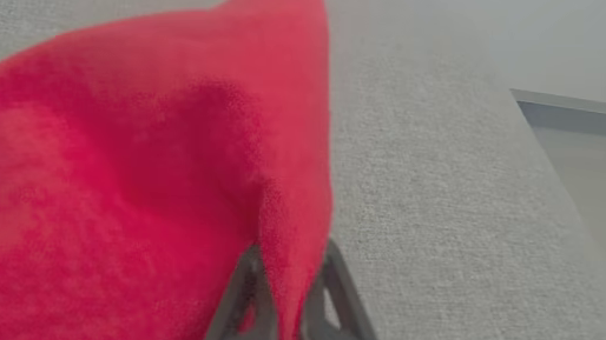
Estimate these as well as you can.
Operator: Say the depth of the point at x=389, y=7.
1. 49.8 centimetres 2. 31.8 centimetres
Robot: 2
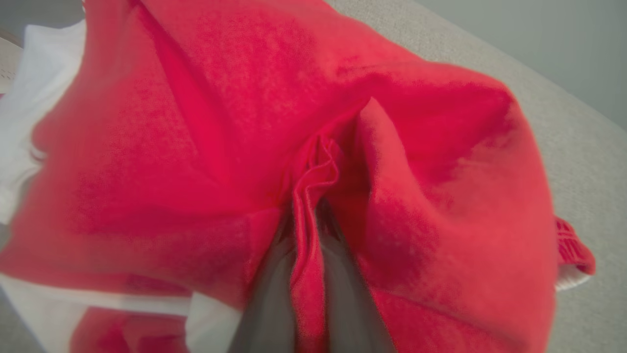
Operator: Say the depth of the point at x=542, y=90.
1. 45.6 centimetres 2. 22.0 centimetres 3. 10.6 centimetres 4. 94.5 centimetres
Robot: 2
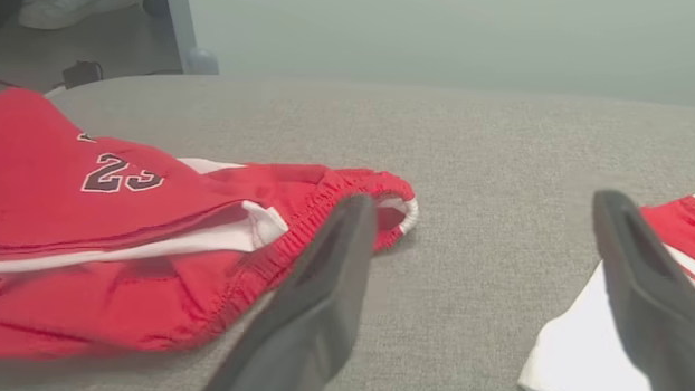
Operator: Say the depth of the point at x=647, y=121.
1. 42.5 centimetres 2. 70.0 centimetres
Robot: 1
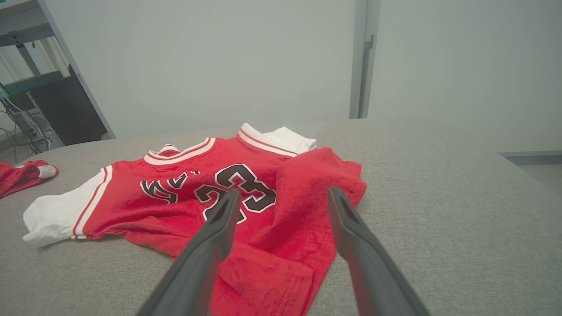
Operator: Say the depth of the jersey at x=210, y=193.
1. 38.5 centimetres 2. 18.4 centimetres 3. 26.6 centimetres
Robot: 3
